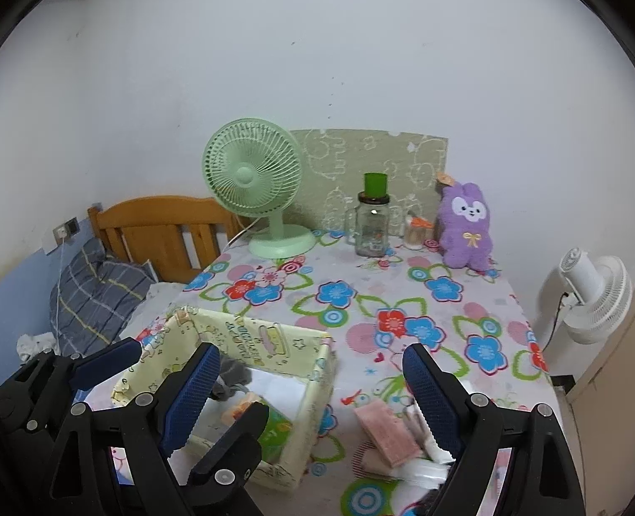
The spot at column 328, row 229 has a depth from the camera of 29 in.
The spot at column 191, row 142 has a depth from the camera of 28 in.
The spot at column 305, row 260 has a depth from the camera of 24 in.
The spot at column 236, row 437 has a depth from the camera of 3 in.
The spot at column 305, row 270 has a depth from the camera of 22 in.
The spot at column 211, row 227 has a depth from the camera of 32 in.
